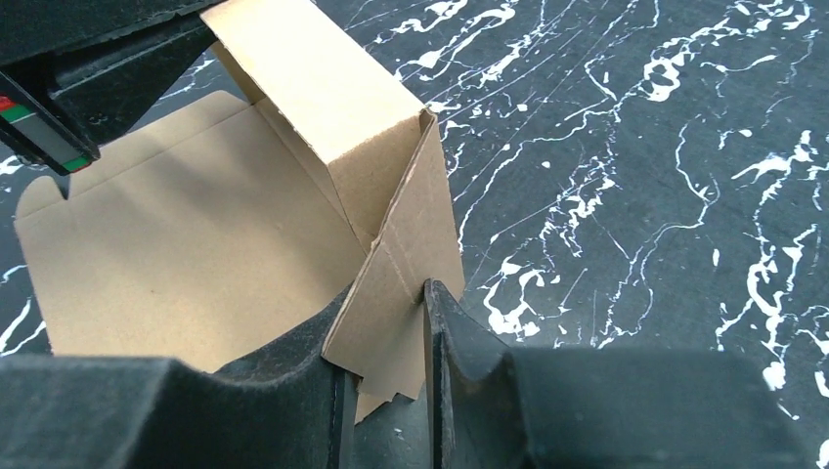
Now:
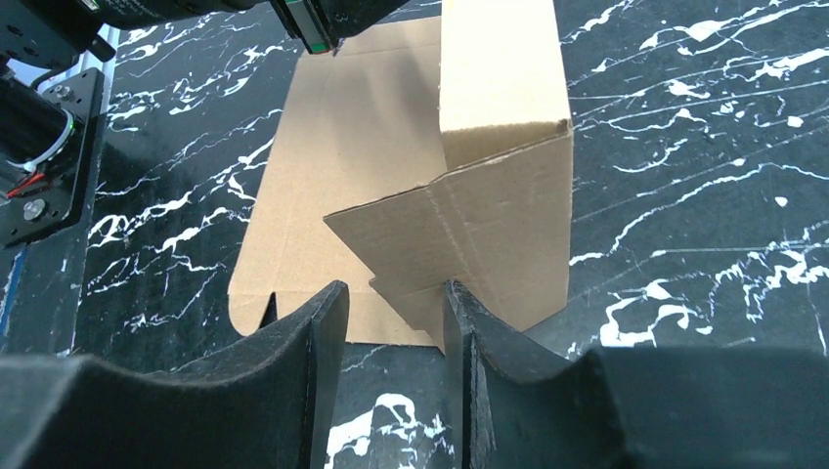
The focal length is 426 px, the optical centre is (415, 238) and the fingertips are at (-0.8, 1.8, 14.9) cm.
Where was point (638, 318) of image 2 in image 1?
[510, 296]
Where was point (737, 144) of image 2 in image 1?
[498, 134]
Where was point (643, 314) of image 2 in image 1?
[511, 291]
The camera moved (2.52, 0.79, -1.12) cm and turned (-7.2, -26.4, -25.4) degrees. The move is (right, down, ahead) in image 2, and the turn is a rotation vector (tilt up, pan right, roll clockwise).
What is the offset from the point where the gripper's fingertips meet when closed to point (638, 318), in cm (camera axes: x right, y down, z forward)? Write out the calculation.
Match in image 1: (510, 296)
Lens distortion: small
With the camera's turn undone = (510, 296) rotated by (7.2, 26.4, 25.4) degrees = (714, 342)
Parallax in x = 714 − 638 = 76 px
Pixels from centre = 714 − 415 = 299 px
Depth = (focal length × move right − pixels from centre × move ahead) / parallax = (426 × 2.52 − 299 × (-1.12)) / 76 = (1073.52 − (-334.88)) / 76 = 1408.4 / 76 = 18.5 cm
Right of the camera ≈ 9.9 cm
Down from the camera ≈ 3.5 cm
Offset = (right, down, depth) − fingertips = (9.9, 3.5, 18.5) − (-0.8, 1.8, 14.9) = (10.7, 1.7, 3.6) cm
If I closed now, would that point be between the fingertips? no
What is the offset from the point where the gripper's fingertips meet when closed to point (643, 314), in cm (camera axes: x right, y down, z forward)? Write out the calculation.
Match in image 1: (511, 291)
Lens distortion: small
With the camera's turn undone = (511, 291) rotated by (7.2, 26.4, 25.4) degrees = (719, 337)
Parallax in x = 719 − 643 = 76 px
Pixels from centre = 719 − 415 = 304 px
Depth = (focal length × move right − pixels from centre × move ahead) / parallax = (426 × 2.52 − 304 × (-1.12)) / 76 = (1073.52 − (-340.48)) / 76 = 1414 / 76 = 18.6 cm
Right of the camera = (x − centre x) × depth / focal length = (643 − 415) × 18.6 / 426 = 10.0 cm
Down from the camera = (y − centre y) × depth / focal length = (314 − 238) × 18.6 / 426 = 3.3 cm
Offset = (right, down, depth) − fingertips = (10.0, 3.3, 18.6) − (-0.8, 1.8, 14.9) = (10.8, 1.5, 3.7) cm
If I closed now, would that point be between the fingertips? no
